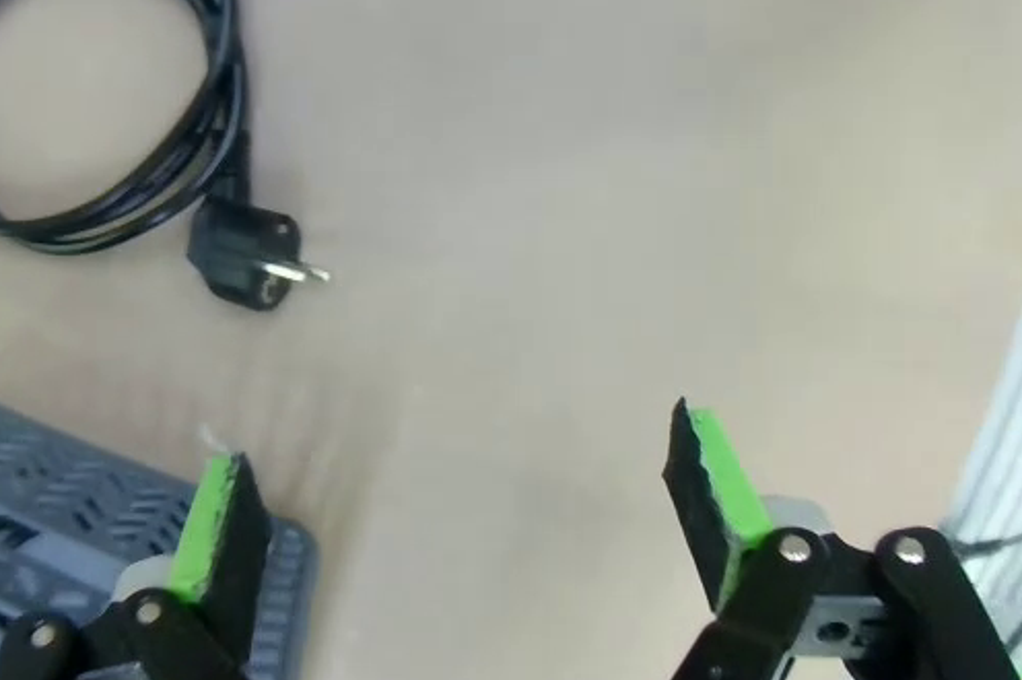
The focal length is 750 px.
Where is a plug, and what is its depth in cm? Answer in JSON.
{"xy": [250, 260], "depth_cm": 26.0}
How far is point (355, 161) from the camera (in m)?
0.28
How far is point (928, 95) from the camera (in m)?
0.28
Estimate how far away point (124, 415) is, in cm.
30.1
